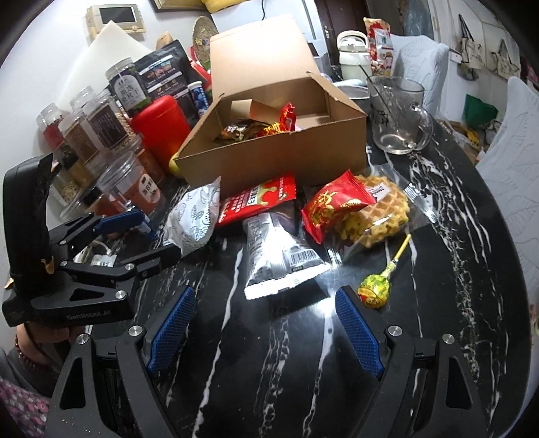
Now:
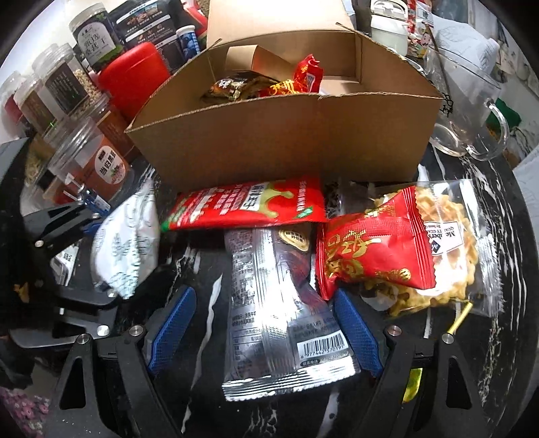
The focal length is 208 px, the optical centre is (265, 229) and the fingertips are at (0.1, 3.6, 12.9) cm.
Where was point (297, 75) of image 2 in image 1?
[281, 118]
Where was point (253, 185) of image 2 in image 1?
[252, 189]
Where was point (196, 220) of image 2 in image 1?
[222, 219]
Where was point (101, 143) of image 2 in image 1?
[142, 171]
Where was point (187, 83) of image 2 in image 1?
[204, 131]
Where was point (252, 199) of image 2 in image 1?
[252, 198]
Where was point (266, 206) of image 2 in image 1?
[261, 199]
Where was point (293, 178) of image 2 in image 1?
[275, 178]
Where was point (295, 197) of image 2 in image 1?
[277, 189]
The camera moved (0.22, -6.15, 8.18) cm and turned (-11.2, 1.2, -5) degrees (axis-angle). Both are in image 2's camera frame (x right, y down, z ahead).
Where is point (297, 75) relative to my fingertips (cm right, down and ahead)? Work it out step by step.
Match in image 1: (281, 118)
Lens distortion: too large to triangulate
Depth ≈ 19.5 cm
Right of the camera ≈ 3.8 cm
Down from the camera ≈ -18.4 cm
Offset = (right, down, depth) − fingertips = (3.8, -18.4, 19.5) − (0.1, 3.6, 12.9) = (3.7, -22.0, 6.6) cm
Between the fingers? no
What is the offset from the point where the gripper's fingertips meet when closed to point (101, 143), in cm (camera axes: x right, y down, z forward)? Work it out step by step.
Match in image 1: (142, 171)
Lens distortion: too large to triangulate
Depth ≈ 17.4 cm
Right of the camera ≈ -19.7 cm
Down from the camera ≈ -10.4 cm
Offset = (right, down, depth) − fingertips = (-19.7, -10.4, 17.4) − (0.1, 3.6, 12.9) = (-19.8, -14.0, 4.5) cm
Between the fingers? no
